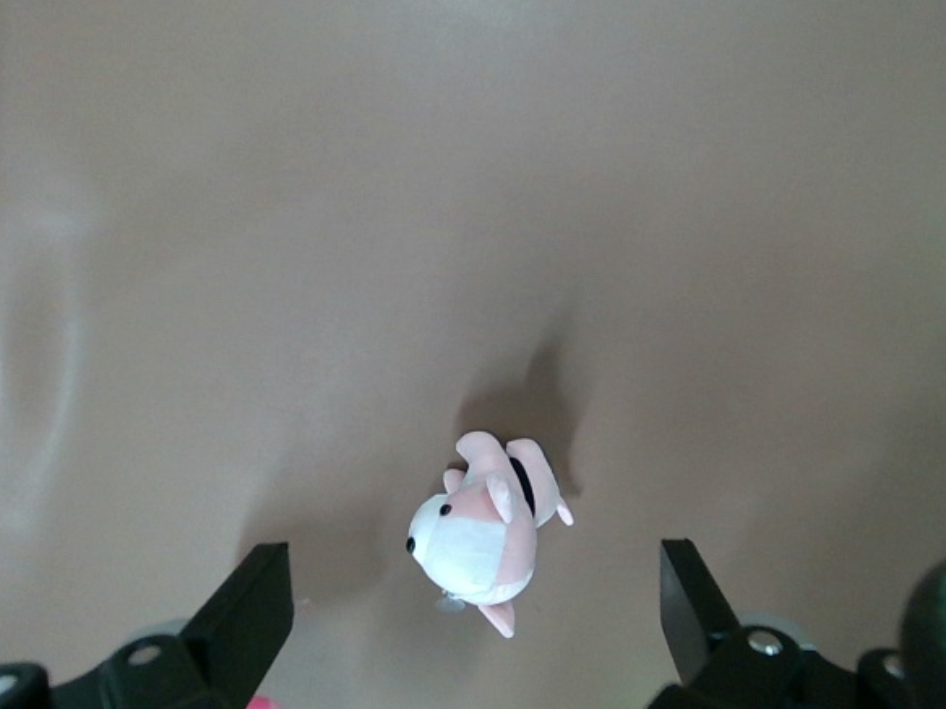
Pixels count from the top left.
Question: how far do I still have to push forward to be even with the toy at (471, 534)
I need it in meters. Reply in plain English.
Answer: The remaining forward travel before the fingers are even with the toy at (471, 534) is 0.349 metres.

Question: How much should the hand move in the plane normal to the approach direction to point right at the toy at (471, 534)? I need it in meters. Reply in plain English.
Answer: The alignment correction needed for the toy at (471, 534) in the gripper frame is 0.024 metres left and 0.161 metres down.

